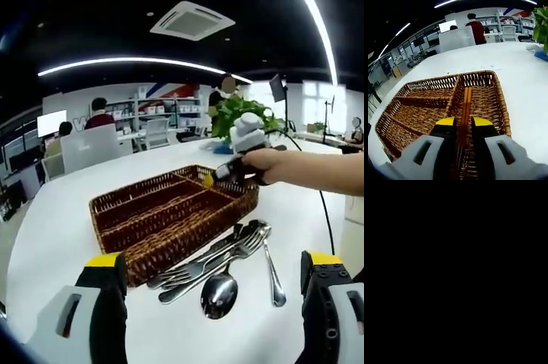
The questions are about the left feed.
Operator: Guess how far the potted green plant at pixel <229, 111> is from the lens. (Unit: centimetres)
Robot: 68.9 centimetres
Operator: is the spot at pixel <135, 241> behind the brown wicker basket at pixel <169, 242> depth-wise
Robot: Yes
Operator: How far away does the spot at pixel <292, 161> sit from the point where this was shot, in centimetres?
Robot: 22.4 centimetres
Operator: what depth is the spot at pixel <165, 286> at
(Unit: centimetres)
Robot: 18.9 centimetres
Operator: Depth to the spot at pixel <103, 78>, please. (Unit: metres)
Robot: 3.259 metres
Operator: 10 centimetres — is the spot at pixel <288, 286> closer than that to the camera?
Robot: No
